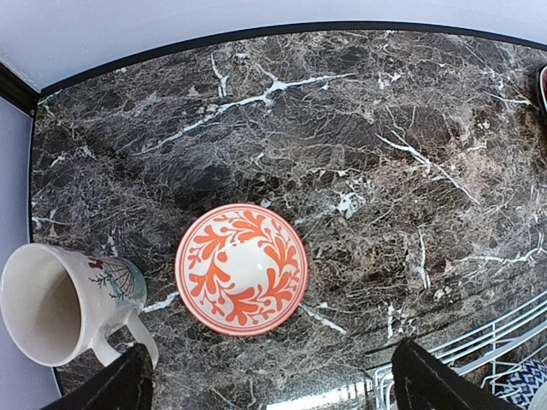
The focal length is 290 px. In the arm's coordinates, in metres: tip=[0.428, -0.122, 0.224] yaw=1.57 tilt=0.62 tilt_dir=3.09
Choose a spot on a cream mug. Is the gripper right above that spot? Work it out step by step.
Cream mug: pixel (65, 299)
Spot straight below the gripper: (265, 301)
Gap right in the picture ~ -0.198 m
Gap up in the picture ~ -0.005 m
Picture right, in the arm's axes = (cos(yaw), sin(yaw)) = (cos(1.57), sin(1.57)) = (0.001, 1.000)
Picture up, in the arm's axes = (-sin(yaw), cos(yaw)) = (-1.000, 0.001)
Move = gap right * picture right + gap up * picture up = -0.198 * (0.001, 1.000) + (-0.005) * (-1.000, 0.001) = (0.005, -0.198) m
Goal = tip + move = (0.428, -0.122) + (0.005, -0.198) = (0.433, -0.320) m
Distance to move = sqrt(0.005**2 + (-0.198)**2) = 0.198 m
Lined up (within 0.02 m)? 0.198 >= 0.02, so no
